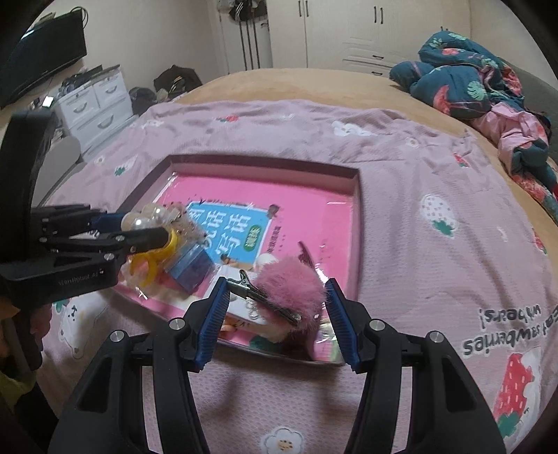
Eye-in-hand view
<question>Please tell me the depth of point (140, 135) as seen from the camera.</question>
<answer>About 47.9 centimeters.</answer>
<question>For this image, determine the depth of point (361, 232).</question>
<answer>About 19.6 centimeters.</answer>
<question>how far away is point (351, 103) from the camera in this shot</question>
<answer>About 57.0 centimeters.</answer>
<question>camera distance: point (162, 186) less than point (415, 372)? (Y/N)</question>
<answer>N.</answer>
